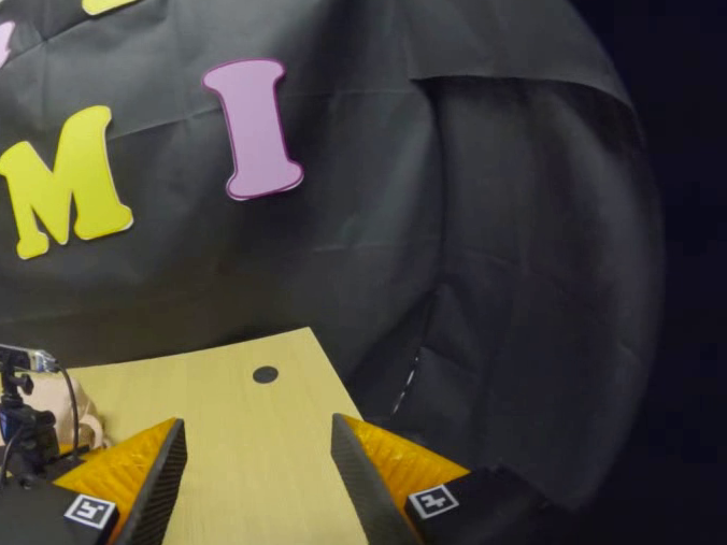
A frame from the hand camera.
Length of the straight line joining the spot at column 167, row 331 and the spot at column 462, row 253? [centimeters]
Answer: 76
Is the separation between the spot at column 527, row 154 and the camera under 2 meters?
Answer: yes
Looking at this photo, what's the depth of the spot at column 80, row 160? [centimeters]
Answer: 49
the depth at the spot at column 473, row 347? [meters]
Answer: 0.89
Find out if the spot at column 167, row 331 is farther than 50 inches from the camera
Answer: no
